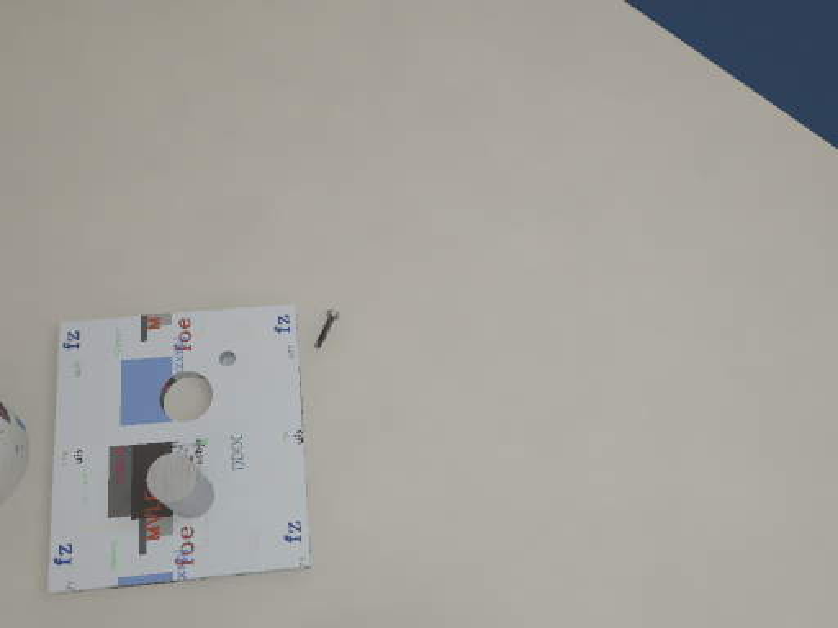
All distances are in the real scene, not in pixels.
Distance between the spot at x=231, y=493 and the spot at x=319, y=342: 12.2 cm
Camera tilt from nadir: 21°
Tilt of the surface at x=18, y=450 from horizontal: 87°
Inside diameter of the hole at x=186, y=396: 3.6 cm
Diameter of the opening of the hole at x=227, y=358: 1.2 cm
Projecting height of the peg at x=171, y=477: 6.5 cm
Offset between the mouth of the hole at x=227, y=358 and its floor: 1.2 cm
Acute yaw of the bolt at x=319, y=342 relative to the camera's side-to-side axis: 68°
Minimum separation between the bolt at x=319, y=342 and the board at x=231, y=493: 1.1 cm
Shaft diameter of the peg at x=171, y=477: 2.9 cm
